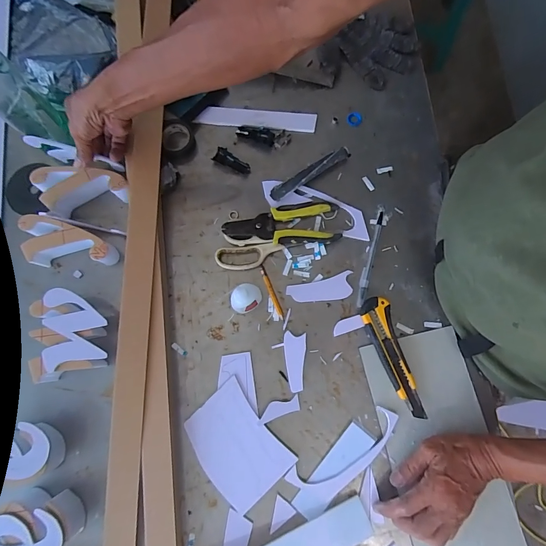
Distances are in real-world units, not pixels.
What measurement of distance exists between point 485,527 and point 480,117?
4.900 ft

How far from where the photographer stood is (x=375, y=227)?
0.526m

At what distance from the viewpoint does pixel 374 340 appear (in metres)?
0.487

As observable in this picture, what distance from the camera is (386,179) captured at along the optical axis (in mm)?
545

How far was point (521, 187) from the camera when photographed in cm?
29.4

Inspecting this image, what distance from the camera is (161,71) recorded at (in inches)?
14.58

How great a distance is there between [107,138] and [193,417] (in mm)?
427

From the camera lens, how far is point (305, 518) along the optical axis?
44.3 centimetres

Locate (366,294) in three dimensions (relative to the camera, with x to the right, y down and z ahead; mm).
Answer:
(136, 31, 503)

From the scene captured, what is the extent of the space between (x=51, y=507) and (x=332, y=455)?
0.357 meters

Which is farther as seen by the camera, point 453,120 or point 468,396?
point 453,120

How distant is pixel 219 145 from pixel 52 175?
0.834 ft

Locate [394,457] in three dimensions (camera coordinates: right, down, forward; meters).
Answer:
(0.162, 0.247, 0.460)

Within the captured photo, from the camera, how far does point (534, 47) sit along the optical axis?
4.033 feet

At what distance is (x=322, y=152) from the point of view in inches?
21.87

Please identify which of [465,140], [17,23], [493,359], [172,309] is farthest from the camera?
[465,140]

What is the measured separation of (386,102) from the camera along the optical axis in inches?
22.59

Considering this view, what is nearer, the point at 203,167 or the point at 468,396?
the point at 468,396

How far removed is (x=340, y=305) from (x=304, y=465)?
0.222m

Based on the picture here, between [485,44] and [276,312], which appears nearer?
[276,312]

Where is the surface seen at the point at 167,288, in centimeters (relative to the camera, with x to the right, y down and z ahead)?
(-16.0, 2.4, 51.9)

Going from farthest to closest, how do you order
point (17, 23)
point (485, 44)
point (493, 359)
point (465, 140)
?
1. point (465, 140)
2. point (485, 44)
3. point (17, 23)
4. point (493, 359)

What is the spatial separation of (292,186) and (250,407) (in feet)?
1.078
